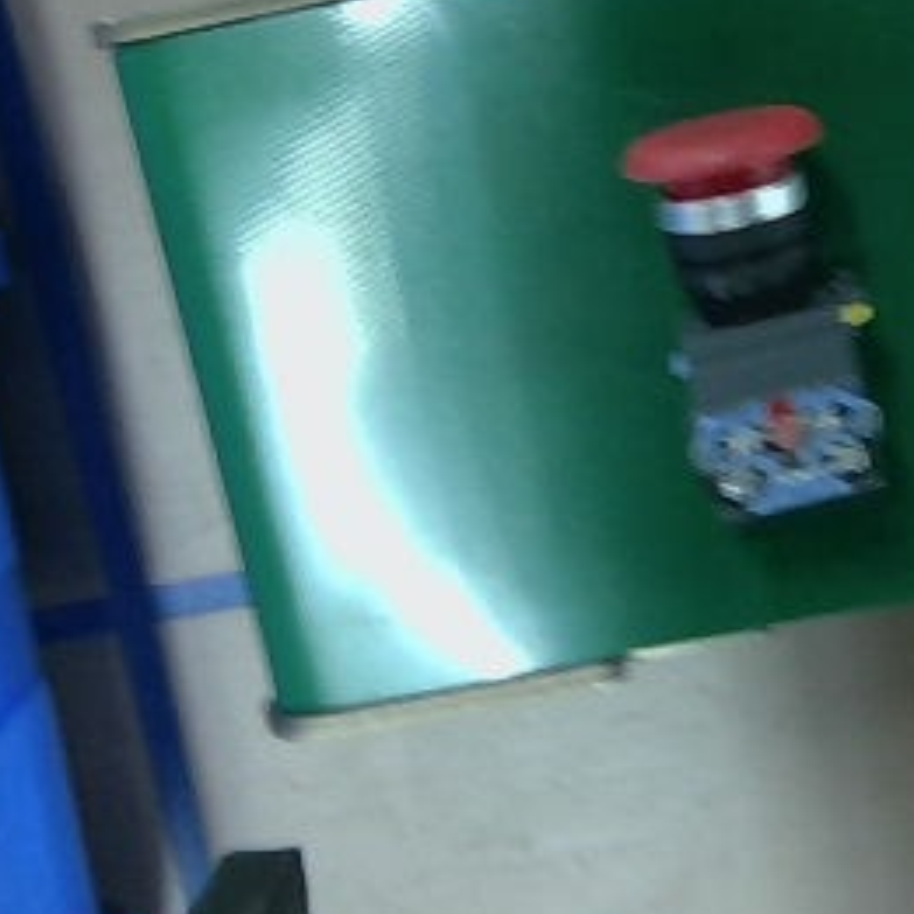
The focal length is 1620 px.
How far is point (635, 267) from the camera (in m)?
0.338
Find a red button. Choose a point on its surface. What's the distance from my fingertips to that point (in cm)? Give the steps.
Where the fingertips would meet: at (817, 878), depth ≈ 16.0 cm
Red button: at (726, 152), depth ≈ 32.1 cm
Forward = object depth - fingertip depth = 32.1 - 16.0 = 16.1 cm
Right of the fingertips ≈ -0.6 cm
Down from the fingertips ≈ -8.5 cm
Straight-line distance = √(forward² + right² + down²) = √(16.1² + (-0.6)² + (-8.5)²) = 18.2 cm
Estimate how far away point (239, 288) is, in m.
0.336
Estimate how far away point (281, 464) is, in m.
0.344
